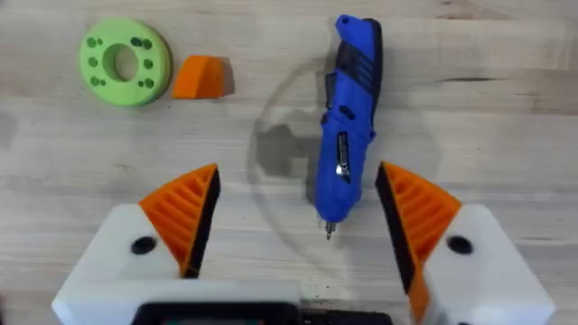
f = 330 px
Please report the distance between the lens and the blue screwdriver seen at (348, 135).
The estimated depth of the blue screwdriver seen at (348, 135) from the camera is 31.7 cm.
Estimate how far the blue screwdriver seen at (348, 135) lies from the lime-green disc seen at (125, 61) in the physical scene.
The distance from the lime-green disc seen at (125, 61) to the blue screwdriver seen at (348, 135) is 25.0 cm.
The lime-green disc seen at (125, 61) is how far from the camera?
The range from the camera to the lime-green disc seen at (125, 61) is 35.4 cm.
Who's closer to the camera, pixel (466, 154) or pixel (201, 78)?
Depth-wise, of pixel (466, 154) and pixel (201, 78), the nearer is pixel (201, 78).
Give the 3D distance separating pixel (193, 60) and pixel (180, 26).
Going straight from pixel (193, 60) to pixel (180, 26) covers 7.4 cm.
